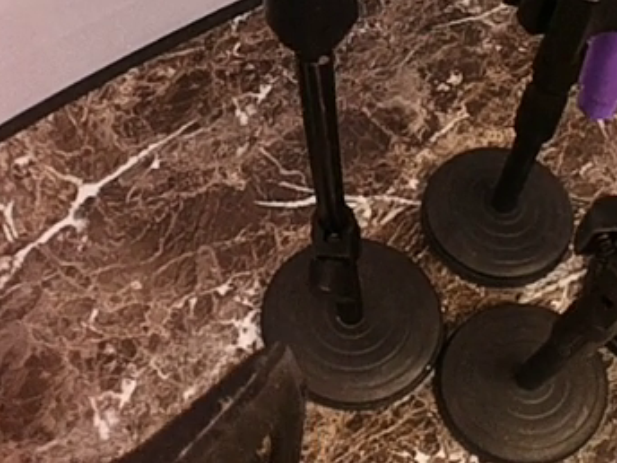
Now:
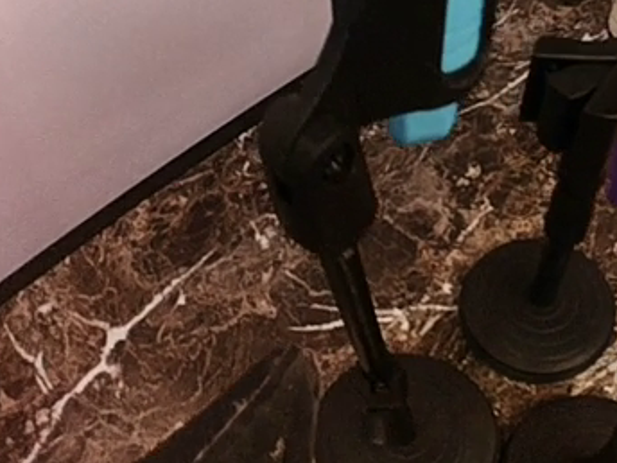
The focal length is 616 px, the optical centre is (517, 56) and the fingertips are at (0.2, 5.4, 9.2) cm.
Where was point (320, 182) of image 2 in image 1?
out of view
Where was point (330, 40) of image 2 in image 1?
out of view
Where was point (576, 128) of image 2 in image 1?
[554, 7]
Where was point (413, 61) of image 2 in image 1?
out of view
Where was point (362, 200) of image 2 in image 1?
[344, 2]
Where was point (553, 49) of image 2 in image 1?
out of view
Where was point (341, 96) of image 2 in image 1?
out of view
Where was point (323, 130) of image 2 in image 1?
out of view
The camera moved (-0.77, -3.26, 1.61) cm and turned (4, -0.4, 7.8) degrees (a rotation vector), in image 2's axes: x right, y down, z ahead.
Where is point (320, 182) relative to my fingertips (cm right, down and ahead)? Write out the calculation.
Match in image 1: out of view, so can't triangulate
Depth by eye ≈ 12.8 cm
Right of the camera ≈ -4.3 cm
Down from the camera ≈ 2.7 cm
From the fingertips = (right, down, depth) - fingertips = (-4.3, 2.7, 12.8) - (0.2, 5.4, 9.2) = (-4.5, -2.7, 3.6) cm
Between the fingers? no
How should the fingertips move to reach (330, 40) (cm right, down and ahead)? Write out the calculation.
Match in image 1: out of view, so can't triangulate
Depth by eye ≈ 12.8 cm
Right of the camera = (x - centre x) × depth / focal length = (330 - 517) × 12.8 / 616 = -3.9 cm
Down from the camera = (y - centre y) × depth / focal length = (40 - 56) × 12.8 / 616 = -0.3 cm
From the fingertips = (right, down, depth) - fingertips = (-3.9, -0.3, 12.8) - (0.2, 5.4, 9.2) = (-4.1, -5.7, 3.6) cm
Between the fingers? no
